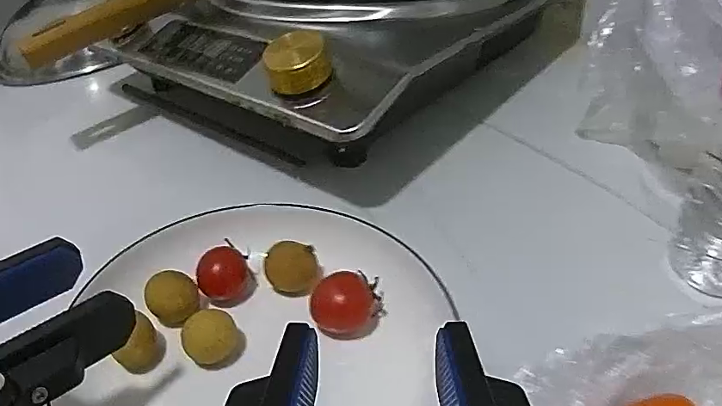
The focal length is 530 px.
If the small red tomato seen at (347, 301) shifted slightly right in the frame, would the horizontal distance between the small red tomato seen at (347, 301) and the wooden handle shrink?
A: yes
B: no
B: no
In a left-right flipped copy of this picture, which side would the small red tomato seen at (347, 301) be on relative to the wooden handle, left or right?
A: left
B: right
A: left
